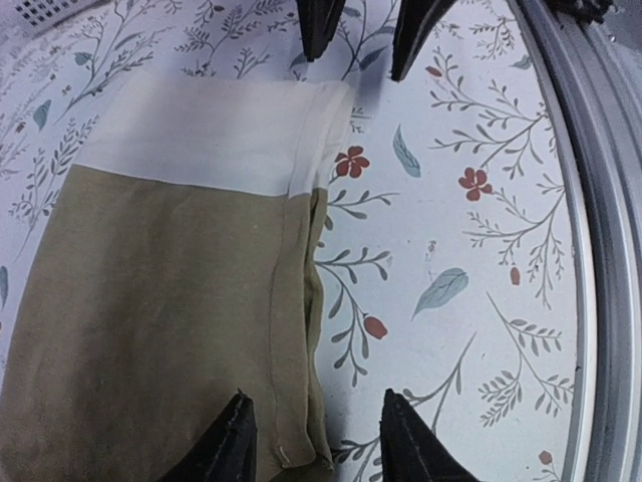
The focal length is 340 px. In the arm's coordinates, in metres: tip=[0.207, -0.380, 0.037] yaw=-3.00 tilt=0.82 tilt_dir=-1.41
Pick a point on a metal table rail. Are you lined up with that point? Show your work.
Metal table rail: at (602, 201)
Where the gripper would land if lowered straight down: (321, 400)
Offset right in the picture ≈ 0.169 m
Offset up in the picture ≈ 0.090 m
Picture right, in the arm's axes = (cos(yaw), sin(yaw)) = (cos(-3.00), sin(-3.00)) = (-0.990, -0.141)
Picture up, in the arm's axes = (-sin(yaw), cos(yaw)) = (0.141, -0.990)
Move = offset right × picture right + offset up × picture up = 0.169 × (-0.990, -0.141) + 0.090 × (0.141, -0.990) = (-0.155, -0.113) m
Goal = tip + move = (0.207, -0.380) + (-0.155, -0.113) = (0.052, -0.493) m
Length of the move = √((-0.155)² + (-0.113)²) = 0.192 m
Lined up (within 0.02 m)? 0.192 ≥ 0.02, so no
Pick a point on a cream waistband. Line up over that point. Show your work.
Cream waistband: at (211, 136)
Where the gripper would land if lowered straight down: (321, 400)
Offset right in the picture ≈ -0.058 m
Offset up in the picture ≈ 0.125 m
Picture right, in the arm's axes = (cos(yaw), sin(yaw)) = (cos(-3.00), sin(-3.00)) = (-0.990, -0.141)
Picture up, in the arm's axes = (-sin(yaw), cos(yaw)) = (0.141, -0.990)
Move = offset right × picture right + offset up × picture up = -0.058 × (-0.990, -0.141) + 0.125 × (0.141, -0.990) = (0.075, -0.116) m
Goal = tip + move = (0.207, -0.380) + (0.075, -0.116) = (0.282, -0.496) m
Length of the move = √(0.075² + (-0.116)²) = 0.138 m
Lined up already (within 0.02 m)? 0.138 ≥ 0.02, so no
